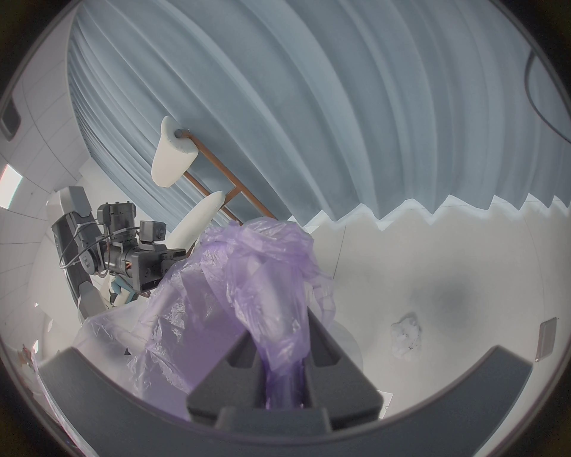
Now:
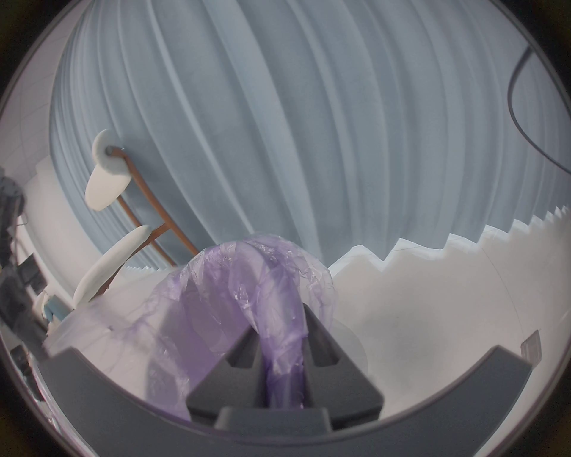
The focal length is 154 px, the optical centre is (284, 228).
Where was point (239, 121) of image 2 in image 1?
[297, 91]
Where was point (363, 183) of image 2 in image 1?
[414, 140]
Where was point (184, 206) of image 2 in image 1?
[249, 171]
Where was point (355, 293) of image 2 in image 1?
[406, 242]
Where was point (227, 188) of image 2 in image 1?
[293, 151]
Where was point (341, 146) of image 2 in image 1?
[393, 108]
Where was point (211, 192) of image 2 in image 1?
[275, 156]
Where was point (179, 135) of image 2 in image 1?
[239, 109]
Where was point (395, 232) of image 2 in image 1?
[444, 188]
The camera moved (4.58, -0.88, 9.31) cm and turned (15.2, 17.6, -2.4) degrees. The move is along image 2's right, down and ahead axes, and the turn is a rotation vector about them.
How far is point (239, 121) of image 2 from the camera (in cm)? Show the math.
In image 1: (297, 91)
Lens distortion: too large to triangulate
Estimated depth: about 34.8 cm
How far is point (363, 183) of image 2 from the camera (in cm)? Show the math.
In image 1: (414, 140)
Lens distortion: too large to triangulate
Estimated depth: about 39.0 cm
